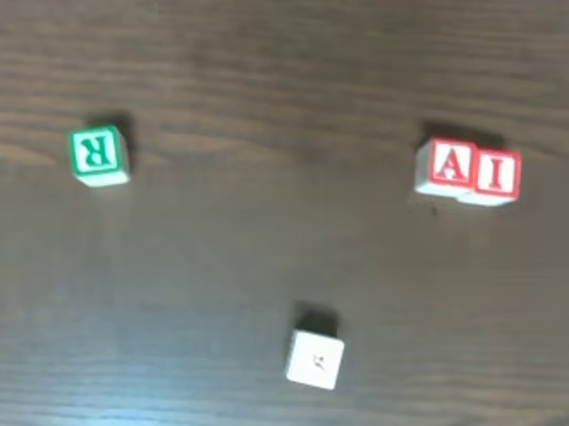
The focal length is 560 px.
1. gripper aperture needed for the block at (x=98, y=148)? (Unit: centimeters) Just the number.
3.5
2. How far into the scene is the block at (x=98, y=148), counting from the camera? (Unit: centimeters) Just the number.
34.3
